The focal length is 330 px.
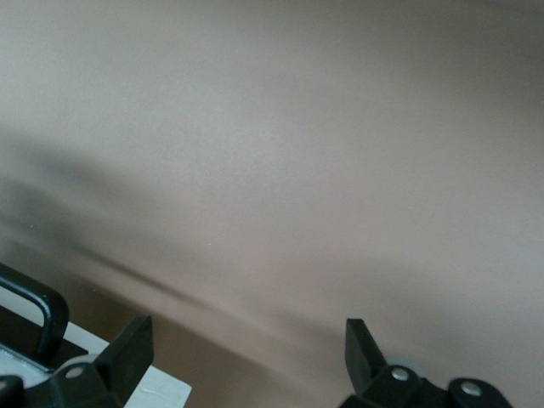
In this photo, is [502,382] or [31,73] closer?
[502,382]

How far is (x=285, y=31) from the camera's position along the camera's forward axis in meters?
0.320

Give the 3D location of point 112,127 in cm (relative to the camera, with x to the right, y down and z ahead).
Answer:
(-17.4, -8.5, 35.3)

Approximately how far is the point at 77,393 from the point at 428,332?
286mm

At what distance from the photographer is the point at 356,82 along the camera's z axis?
12.13 inches

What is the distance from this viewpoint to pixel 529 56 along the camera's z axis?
0.282 m

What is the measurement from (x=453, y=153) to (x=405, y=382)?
0.249 meters

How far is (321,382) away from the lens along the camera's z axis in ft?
1.016

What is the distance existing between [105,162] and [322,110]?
236mm

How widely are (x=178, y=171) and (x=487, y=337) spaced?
1.073 ft

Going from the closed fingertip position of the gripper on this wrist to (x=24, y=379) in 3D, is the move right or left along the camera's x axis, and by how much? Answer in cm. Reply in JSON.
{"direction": "left", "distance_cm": 13.7}

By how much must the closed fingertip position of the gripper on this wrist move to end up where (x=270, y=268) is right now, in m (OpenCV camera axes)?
(0.007, 0.001, 0.156)

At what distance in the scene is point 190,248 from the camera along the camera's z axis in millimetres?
335

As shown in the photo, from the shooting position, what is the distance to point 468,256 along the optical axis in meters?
0.289

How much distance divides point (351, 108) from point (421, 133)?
6.7cm

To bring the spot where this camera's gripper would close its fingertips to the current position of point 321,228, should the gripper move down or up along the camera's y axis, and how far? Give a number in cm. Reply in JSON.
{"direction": "up", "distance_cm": 3.8}

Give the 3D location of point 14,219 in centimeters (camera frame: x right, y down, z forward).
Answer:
(-29.9, 1.7, 37.5)

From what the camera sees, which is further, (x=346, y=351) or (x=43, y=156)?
(x=43, y=156)

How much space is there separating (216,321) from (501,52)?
0.363 m

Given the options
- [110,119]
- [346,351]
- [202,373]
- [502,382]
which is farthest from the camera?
[110,119]

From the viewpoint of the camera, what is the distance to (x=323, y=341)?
310 millimetres

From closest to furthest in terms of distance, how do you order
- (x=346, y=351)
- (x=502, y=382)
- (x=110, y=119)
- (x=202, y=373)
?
(x=346, y=351)
(x=502, y=382)
(x=202, y=373)
(x=110, y=119)

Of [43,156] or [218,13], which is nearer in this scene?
[218,13]

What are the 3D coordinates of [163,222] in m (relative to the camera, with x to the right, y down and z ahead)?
(-0.115, 0.018, 0.341)

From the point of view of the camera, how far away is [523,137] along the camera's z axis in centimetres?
28.3

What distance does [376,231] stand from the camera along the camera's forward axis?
11.94 inches

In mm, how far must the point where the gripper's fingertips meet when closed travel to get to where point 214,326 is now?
183
